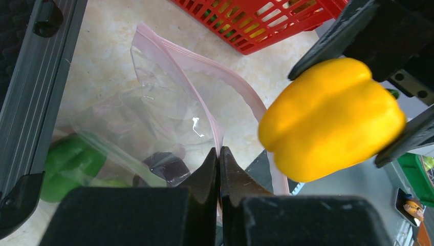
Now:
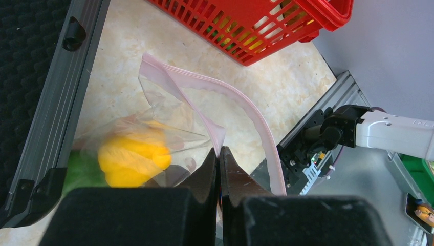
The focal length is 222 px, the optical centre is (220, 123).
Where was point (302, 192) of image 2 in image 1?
[296, 188]
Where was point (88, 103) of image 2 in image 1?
[72, 91]
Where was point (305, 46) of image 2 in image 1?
[308, 35]
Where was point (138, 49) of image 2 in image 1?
[129, 32]
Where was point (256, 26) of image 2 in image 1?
[259, 12]
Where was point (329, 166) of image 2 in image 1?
hidden
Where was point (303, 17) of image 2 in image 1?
[311, 5]
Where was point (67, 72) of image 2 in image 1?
[41, 63]
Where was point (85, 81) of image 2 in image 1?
[64, 73]
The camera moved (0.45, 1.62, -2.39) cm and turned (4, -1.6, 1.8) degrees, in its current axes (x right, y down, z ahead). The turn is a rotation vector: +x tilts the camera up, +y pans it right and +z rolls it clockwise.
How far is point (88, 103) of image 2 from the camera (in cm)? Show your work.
In image 1: (72, 91)
Lens distortion: small
With the camera's turn undone = (72, 91) rotated by (-4, 1.6, -1.8) degrees = (81, 112)
Disparity in y = 112 − 103 = 9 px, too small to triangulate
Depth by eye ≈ 36.1 cm
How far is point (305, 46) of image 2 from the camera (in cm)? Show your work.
In image 1: (308, 35)
Lens distortion: small
With the camera's turn undone = (308, 35) rotated by (-4, 1.6, -1.8) degrees = (310, 49)
Disparity in x = 310 − 305 = 5 px, too small to triangulate
Depth by eye ≈ 64.1 cm
